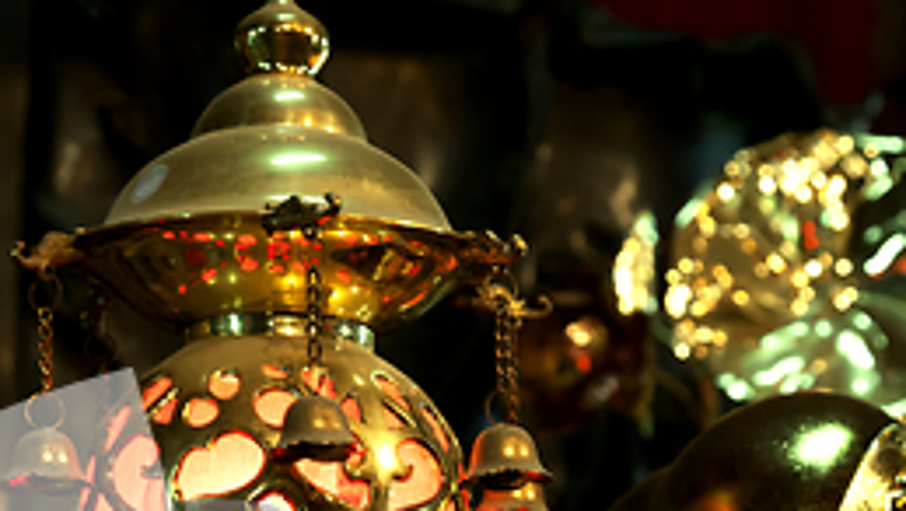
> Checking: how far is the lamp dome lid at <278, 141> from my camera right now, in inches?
39
